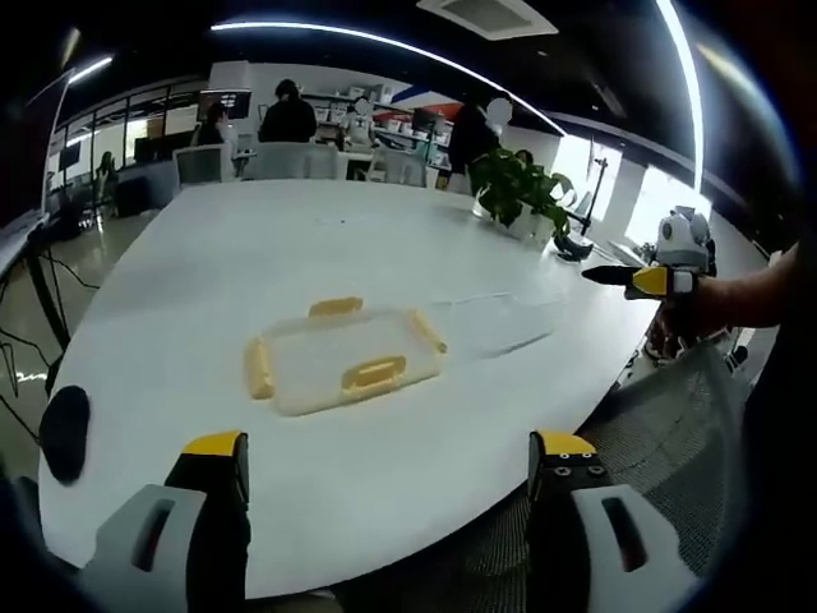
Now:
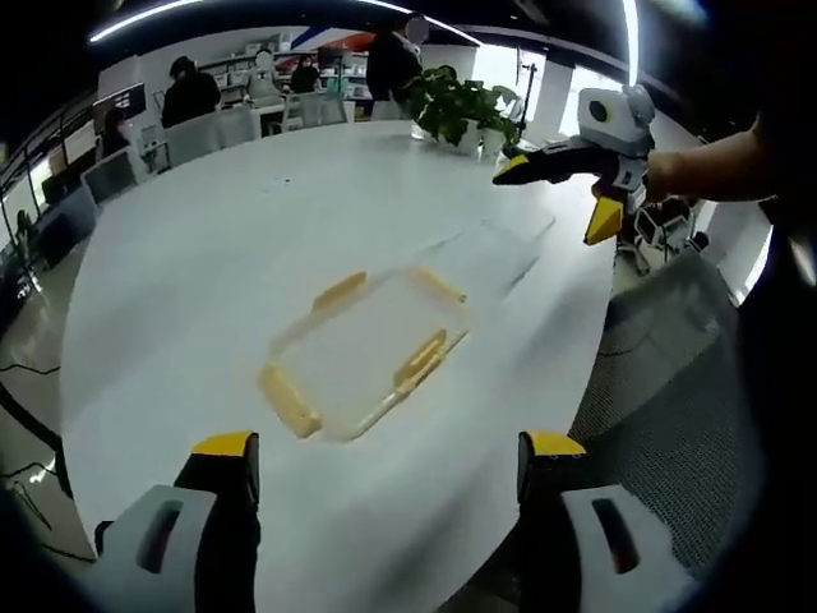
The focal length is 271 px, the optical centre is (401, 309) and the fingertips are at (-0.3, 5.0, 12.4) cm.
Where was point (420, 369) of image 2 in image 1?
[371, 383]
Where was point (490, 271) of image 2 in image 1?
[484, 336]
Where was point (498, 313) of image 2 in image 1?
[472, 370]
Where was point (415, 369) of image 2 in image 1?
[364, 379]
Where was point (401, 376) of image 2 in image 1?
[349, 379]
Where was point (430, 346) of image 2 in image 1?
[383, 365]
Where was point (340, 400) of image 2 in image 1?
[295, 383]
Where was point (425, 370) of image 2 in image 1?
[378, 389]
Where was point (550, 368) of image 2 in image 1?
[502, 428]
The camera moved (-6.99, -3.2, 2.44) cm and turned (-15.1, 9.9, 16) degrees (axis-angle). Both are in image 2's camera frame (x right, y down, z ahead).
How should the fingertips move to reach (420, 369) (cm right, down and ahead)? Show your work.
In image 1: (371, 383)
Lens distortion: small
Without the rotation = (371, 383) rotated by (15.1, -9.9, -16) degrees = (337, 323)
Disparity in x = 337 - 420 = -83 px
Pixels from centre = 337 - 401 = -64 px
Depth = (focal length · move right - pixels from centre · move ahead) / disparity = (271 · (-6.99) - (-64) · 2.44) / (-83) = (-1894.29 - (-156.16)) / (-83) = -1738.13 / (-83) = 20.9 cm
Right of the camera = (x - centre x) · depth / focal length = (420 - 401) · 20.9 / 271 = 1.5 cm
Down from the camera = (y - centre y) · depth / focal length = (369 - 309) · 20.9 / 271 = 4.6 cm
Offset = (right, down, depth) - fingertips = (1.5, 4.6, 20.9) - (-0.3, 5.0, 12.4) = (1.8, -0.4, 8.5) cm
Between the fingers? no
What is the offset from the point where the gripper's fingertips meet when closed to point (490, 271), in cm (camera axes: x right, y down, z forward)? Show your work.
In image 1: (484, 336)
Lens distortion: small
Without the rotation = (484, 336) rotated by (15.1, -9.9, -16) degrees = (430, 248)
Disparity in x = 430 - 490 = -60 px
Pixels from centre = 430 - 401 = 29 px
Depth = (focal length · move right - pixels from centre · move ahead) / disparity = (271 · (-6.99) - 29 · 2.44) / (-60) = (-1894.29 - 70.76) / (-60) = -1965.05 / (-60) = 32.8 cm
Right of the camera ≈ 11.3 cm
Down from the camera ≈ -4.8 cm
Offset = (right, down, depth) - fingertips = (11.3, -4.8, 32.8) - (-0.3, 5.0, 12.4) = (11.6, -9.8, 20.4) cm
Between the fingers? no
